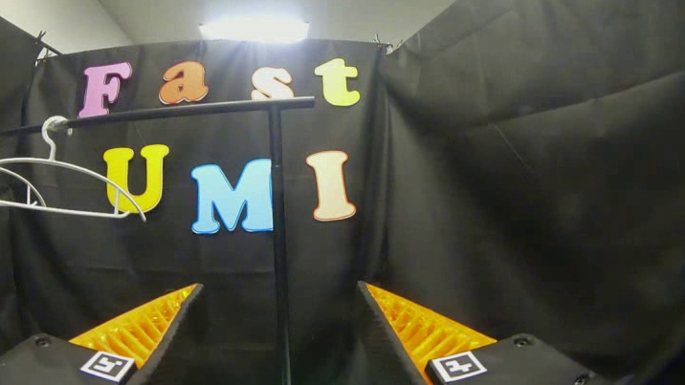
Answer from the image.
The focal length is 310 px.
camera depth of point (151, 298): 928 mm
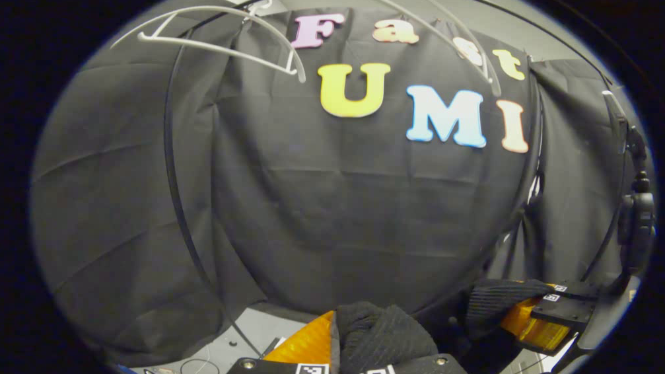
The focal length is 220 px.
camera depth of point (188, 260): 751 mm
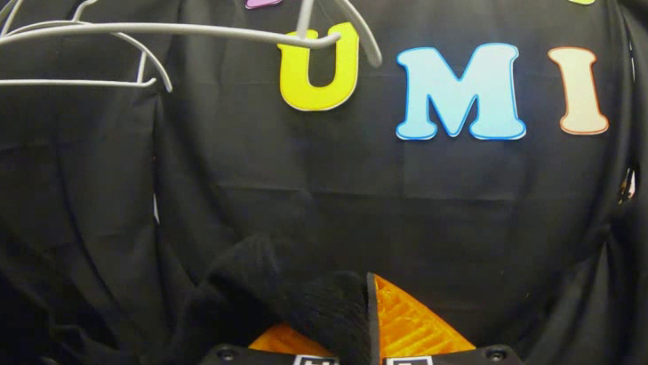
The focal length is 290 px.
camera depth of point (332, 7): 765 mm
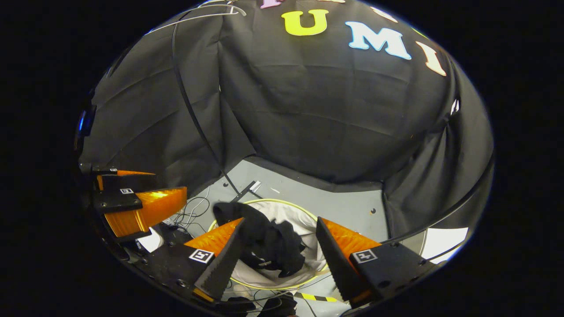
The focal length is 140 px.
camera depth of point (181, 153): 843 mm
